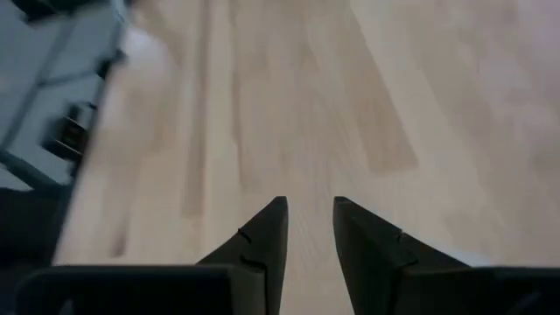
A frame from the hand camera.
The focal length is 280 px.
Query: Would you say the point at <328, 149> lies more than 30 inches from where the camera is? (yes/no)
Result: No.
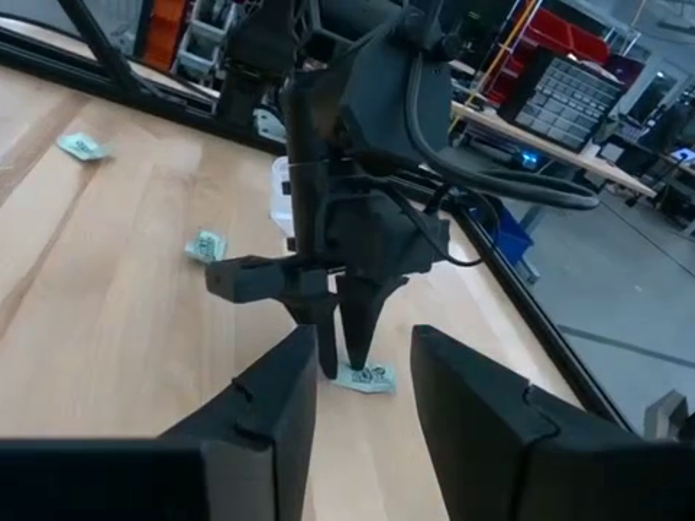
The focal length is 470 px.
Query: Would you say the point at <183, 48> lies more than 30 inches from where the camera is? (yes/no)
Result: Yes.
